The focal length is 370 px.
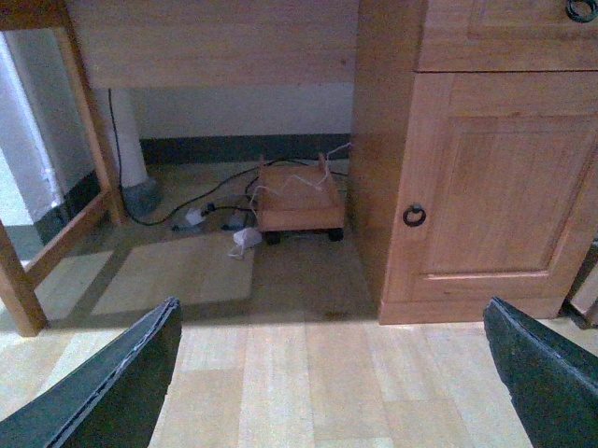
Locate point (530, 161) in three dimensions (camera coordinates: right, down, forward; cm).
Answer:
(40.7, -11.9, 65.0)

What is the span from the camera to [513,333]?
8.7cm

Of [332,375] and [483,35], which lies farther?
[332,375]

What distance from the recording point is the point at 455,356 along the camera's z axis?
0.750 metres

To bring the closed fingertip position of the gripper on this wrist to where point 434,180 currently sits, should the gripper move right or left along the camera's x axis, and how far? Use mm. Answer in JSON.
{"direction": "right", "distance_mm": 232}

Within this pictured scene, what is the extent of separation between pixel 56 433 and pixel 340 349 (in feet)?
2.478

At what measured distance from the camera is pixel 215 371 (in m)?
0.722

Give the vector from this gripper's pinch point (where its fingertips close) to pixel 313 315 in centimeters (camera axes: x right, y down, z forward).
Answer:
(2.5, 17.8, 75.6)

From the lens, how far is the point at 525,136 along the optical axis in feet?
2.058

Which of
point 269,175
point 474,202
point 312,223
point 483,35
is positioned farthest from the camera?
point 269,175

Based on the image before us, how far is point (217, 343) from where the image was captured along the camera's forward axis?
0.783 metres

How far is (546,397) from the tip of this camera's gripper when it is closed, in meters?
0.052

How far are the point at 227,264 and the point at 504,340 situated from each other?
0.974 meters

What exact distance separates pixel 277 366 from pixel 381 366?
0.678ft

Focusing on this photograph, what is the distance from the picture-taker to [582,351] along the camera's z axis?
0.252 ft

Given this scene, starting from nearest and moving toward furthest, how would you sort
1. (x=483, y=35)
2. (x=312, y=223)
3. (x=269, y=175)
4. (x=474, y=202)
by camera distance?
(x=483, y=35)
(x=474, y=202)
(x=312, y=223)
(x=269, y=175)

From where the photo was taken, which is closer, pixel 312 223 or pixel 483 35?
pixel 483 35

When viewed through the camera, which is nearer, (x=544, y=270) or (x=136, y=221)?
(x=544, y=270)

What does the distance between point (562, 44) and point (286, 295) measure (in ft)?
2.340

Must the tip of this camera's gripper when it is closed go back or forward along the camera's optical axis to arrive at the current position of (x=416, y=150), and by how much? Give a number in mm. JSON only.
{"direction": "forward", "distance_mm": 532}

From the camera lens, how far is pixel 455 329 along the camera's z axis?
0.812m

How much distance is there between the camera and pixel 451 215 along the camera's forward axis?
699 mm

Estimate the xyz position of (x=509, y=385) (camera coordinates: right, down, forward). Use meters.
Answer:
(0.051, 0.038, 0.090)

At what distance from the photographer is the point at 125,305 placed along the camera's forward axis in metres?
0.888

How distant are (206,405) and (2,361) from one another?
17.26 inches

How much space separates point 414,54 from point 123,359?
0.621 metres

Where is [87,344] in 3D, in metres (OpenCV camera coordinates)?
(-0.447, 0.246, 0.778)
